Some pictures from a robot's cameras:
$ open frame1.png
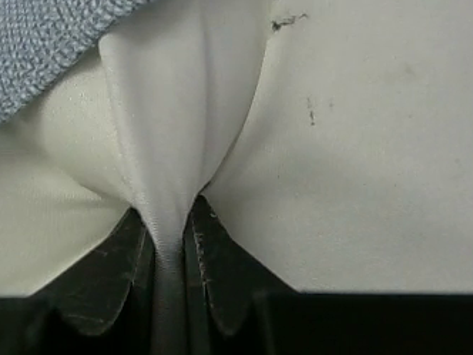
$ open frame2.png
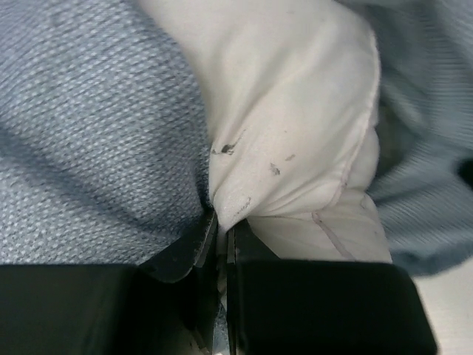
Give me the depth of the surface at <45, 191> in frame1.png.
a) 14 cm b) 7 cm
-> a
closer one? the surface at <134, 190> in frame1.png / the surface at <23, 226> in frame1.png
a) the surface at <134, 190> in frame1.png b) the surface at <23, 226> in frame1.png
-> a
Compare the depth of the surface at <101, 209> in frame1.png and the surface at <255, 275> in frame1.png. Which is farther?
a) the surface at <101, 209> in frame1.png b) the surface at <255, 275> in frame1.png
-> a
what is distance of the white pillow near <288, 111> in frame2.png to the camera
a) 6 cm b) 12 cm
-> b
